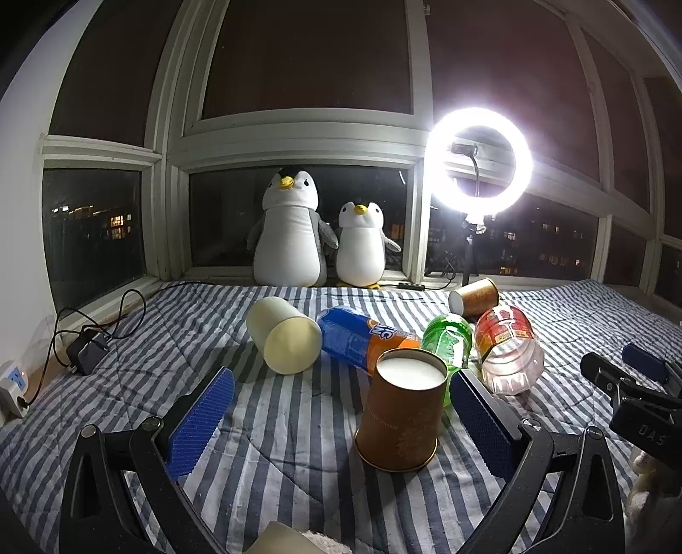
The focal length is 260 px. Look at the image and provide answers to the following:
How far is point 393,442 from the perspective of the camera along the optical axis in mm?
162

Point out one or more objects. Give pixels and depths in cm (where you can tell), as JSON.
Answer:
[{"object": "striped bedspread", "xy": [299, 435], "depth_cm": 20.3}, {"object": "brown paper cup", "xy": [401, 414], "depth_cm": 15.5}, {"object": "ring light", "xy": [480, 168]}, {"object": "cream cup", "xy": [284, 335], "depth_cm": 27.5}]

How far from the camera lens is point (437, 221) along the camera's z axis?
2.171 feet

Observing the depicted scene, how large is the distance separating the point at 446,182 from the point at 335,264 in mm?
329

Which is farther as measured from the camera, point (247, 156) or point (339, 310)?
point (247, 156)

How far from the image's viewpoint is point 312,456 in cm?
18.1

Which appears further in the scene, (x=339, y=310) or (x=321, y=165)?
(x=321, y=165)

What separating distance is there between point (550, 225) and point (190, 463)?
1.03 m

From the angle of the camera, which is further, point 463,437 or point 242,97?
point 242,97

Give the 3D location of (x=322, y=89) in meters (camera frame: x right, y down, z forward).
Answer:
(-0.053, -0.523, 0.533)

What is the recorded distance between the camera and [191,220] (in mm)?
669

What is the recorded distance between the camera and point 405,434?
158 millimetres

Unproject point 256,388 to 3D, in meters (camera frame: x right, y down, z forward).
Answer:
(-0.092, 0.105, 0.259)

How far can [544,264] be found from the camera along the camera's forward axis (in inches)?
28.54

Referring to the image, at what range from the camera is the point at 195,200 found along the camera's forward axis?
65.0cm

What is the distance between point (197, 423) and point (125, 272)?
0.69 meters

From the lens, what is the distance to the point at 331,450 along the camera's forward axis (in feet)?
0.62

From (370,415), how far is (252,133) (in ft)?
2.14
